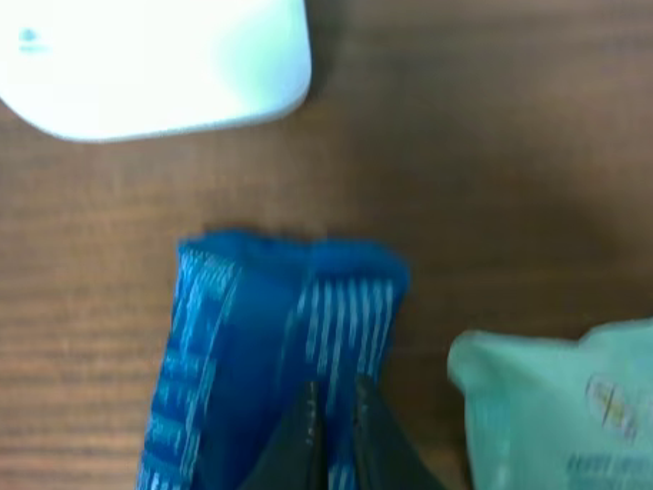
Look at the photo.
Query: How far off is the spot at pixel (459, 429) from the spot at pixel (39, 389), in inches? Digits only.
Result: 4.7
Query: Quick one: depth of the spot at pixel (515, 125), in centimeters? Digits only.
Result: 14.6
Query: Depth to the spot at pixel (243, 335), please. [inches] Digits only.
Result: 4.2
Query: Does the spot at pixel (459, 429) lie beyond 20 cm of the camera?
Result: No.
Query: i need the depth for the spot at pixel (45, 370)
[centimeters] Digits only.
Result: 13.3
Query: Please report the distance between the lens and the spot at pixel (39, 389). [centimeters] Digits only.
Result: 13.2
